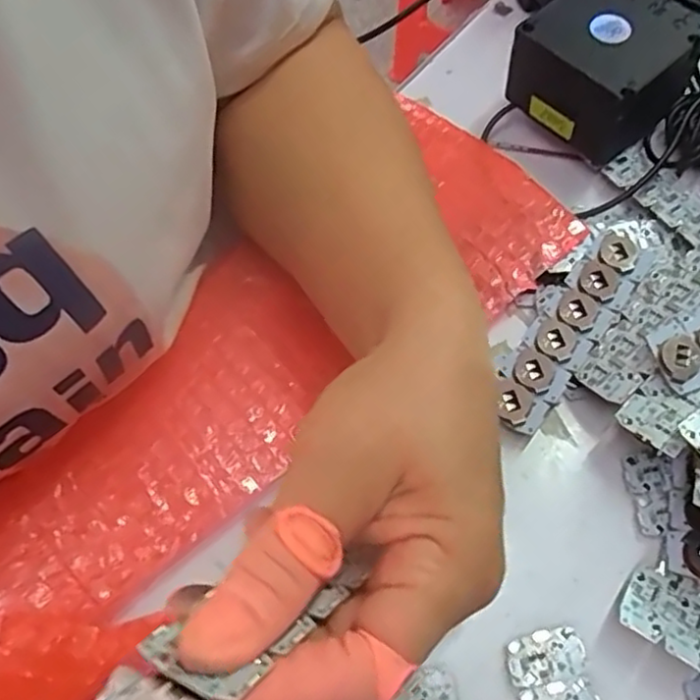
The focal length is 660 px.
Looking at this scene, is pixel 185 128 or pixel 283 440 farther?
pixel 283 440

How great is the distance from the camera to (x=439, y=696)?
0.240 meters

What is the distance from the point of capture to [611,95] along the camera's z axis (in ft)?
0.996

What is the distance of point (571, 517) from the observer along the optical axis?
26.8 centimetres

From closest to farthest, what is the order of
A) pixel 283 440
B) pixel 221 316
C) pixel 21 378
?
pixel 21 378
pixel 283 440
pixel 221 316

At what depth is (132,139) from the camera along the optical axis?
22.8 centimetres

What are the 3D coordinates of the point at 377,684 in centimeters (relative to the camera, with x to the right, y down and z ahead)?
(0.7, 8.0, 15.4)

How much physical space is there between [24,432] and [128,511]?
0.054 m

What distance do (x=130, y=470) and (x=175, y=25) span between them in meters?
0.166

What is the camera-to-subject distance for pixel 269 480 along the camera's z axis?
274 mm

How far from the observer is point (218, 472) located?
274mm

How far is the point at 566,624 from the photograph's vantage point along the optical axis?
0.248 metres

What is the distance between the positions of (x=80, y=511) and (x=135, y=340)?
0.239 ft

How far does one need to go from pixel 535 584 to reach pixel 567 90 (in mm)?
237

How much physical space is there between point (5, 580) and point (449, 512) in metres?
0.178

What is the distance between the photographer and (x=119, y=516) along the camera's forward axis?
26.5 centimetres

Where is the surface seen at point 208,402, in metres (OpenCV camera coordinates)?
(-0.059, 0.022, 0.287)

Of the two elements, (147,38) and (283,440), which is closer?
(147,38)

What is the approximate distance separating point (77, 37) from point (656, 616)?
275 millimetres

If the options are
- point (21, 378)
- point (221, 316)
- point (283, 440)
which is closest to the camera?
point (21, 378)

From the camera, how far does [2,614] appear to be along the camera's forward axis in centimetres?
24.9

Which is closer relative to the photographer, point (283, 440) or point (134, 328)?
point (134, 328)

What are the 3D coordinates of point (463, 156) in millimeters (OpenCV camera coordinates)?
(60, -101, 342)
